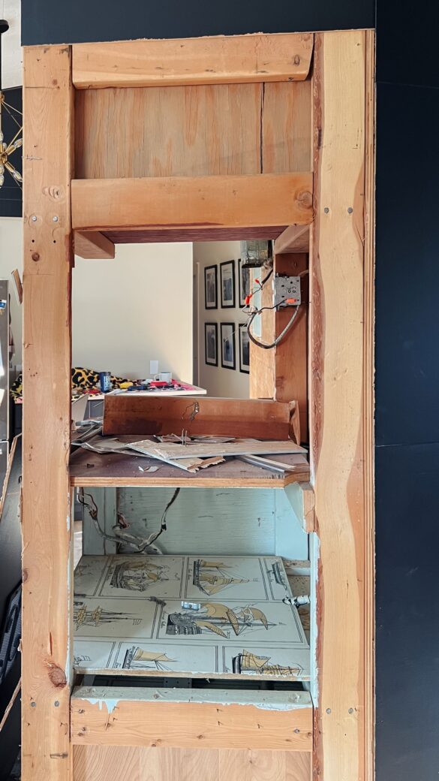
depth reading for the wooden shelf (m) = 1.5
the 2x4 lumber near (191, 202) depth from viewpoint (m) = 1.5
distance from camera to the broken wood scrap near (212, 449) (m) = 1.6
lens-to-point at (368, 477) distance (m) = 1.5
